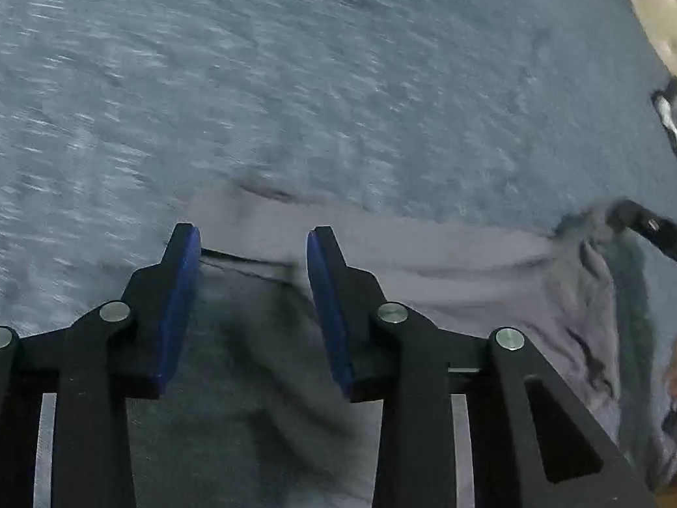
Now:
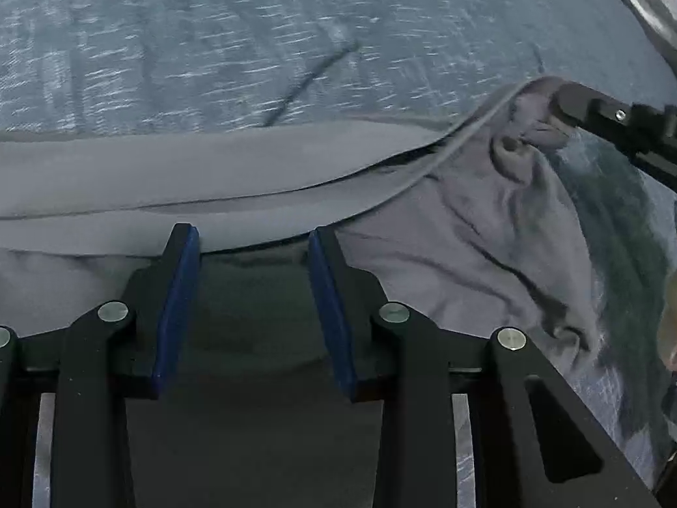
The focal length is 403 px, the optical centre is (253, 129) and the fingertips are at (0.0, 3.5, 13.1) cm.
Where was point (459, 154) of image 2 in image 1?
[559, 250]
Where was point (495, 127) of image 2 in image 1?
[585, 231]
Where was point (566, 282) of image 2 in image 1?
[607, 348]
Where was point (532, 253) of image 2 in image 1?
[592, 326]
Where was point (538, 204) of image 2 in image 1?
[604, 292]
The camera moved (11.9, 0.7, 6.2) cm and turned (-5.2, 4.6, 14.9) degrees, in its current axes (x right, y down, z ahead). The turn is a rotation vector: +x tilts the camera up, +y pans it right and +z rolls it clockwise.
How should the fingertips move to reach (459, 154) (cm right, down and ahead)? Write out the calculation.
Same point in image 1: (559, 250)
Lens distortion: too large to triangulate
Depth ≈ 17.9 cm
Right of the camera ≈ 10.1 cm
Down from the camera ≈ 1.2 cm
Offset = (right, down, depth) − fingertips = (10.1, 1.2, 17.9) − (0.0, 3.5, 13.1) = (10.1, -2.3, 4.8) cm
Between the fingers? no
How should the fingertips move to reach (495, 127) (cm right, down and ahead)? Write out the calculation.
Same point in image 1: (585, 231)
Lens distortion: too large to triangulate
Depth ≈ 18.3 cm
Right of the camera ≈ 12.6 cm
Down from the camera ≈ -0.1 cm
Offset = (right, down, depth) − fingertips = (12.6, -0.1, 18.3) − (0.0, 3.5, 13.1) = (12.6, -3.6, 5.2) cm
Between the fingers? no
